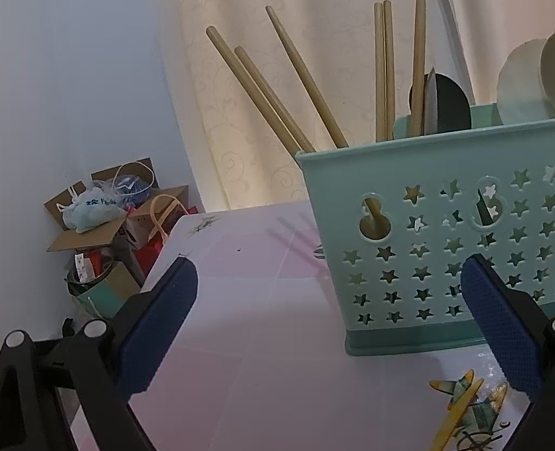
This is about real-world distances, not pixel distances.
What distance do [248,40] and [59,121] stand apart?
102.6cm

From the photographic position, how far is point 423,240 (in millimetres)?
134

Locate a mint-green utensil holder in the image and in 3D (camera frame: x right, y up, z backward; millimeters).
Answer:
(468,236), at (81, -7, -125)

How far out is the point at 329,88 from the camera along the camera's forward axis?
117.9 cm

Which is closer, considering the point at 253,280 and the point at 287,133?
the point at 287,133

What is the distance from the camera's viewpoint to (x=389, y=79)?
170 mm

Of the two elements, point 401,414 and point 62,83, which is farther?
point 62,83

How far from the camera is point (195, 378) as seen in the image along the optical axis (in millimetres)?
223

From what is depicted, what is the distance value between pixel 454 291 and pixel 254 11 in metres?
1.376

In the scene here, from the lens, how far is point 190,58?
133.7 centimetres

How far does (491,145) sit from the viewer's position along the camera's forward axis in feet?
0.344

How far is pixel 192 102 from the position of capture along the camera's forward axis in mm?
1354

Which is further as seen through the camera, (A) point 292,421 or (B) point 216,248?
(B) point 216,248

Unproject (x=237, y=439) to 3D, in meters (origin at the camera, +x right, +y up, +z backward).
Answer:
(-0.030, -0.135, -0.174)

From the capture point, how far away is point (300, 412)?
179 millimetres

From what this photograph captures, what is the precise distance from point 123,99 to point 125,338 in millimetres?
1464

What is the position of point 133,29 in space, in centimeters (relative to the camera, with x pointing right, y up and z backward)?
(-67.4, 81.1, -116.7)

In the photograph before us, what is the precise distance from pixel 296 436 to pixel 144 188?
1248 mm
